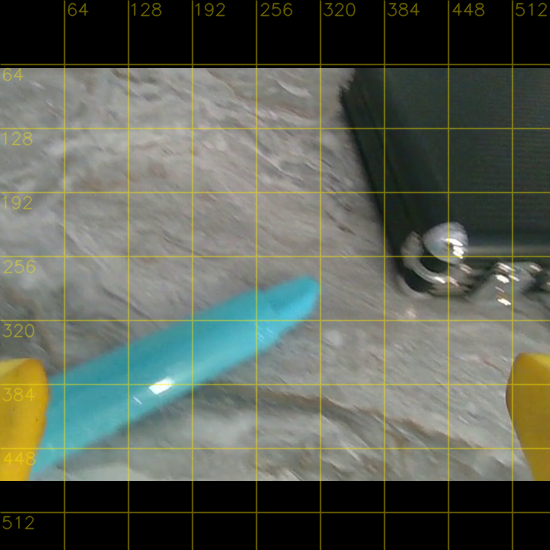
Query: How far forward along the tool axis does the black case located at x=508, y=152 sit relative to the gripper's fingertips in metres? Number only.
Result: 0.211
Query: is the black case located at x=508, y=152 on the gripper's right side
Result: yes
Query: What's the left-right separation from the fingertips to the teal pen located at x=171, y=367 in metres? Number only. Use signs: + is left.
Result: 0.047
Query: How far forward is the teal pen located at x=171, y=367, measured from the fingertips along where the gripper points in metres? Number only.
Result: 0.089
